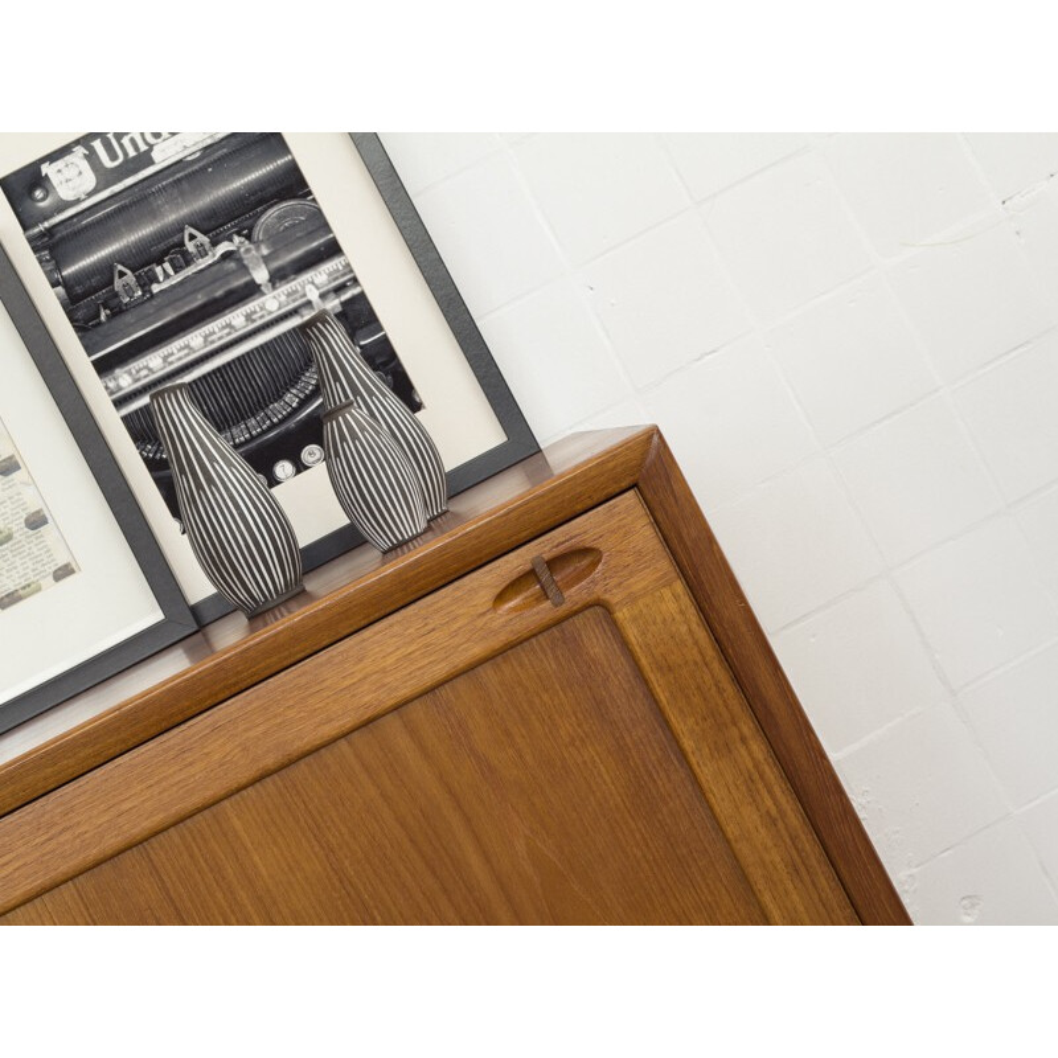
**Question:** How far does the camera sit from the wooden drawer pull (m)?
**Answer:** 1.20

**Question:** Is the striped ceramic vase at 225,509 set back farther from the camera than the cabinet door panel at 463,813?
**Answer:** Yes.

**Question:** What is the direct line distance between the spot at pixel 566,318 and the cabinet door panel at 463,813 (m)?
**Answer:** 0.67

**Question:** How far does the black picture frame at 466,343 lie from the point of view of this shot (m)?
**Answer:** 1.64

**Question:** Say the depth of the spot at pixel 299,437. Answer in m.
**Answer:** 1.64

